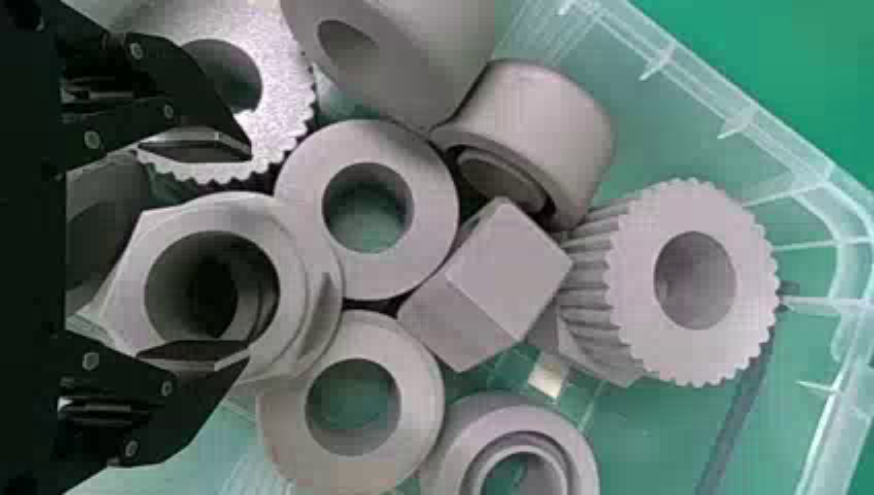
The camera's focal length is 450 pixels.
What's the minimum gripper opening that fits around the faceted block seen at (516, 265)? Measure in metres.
0.052 metres
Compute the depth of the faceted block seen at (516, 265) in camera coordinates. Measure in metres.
0.217 metres
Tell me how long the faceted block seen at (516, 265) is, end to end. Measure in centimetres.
8.5 centimetres
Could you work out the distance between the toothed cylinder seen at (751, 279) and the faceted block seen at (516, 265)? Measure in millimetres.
127 millimetres
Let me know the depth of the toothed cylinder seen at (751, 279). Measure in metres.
0.231 metres
